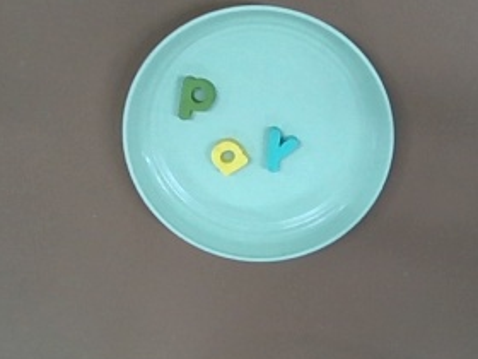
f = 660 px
In this image, is the round pale mint-green shallow plate narrower than 40 cm? (Y/N)
Y
What's the distance to the round pale mint-green shallow plate from the camera position? Give it in centimeters. Number only.
50.2
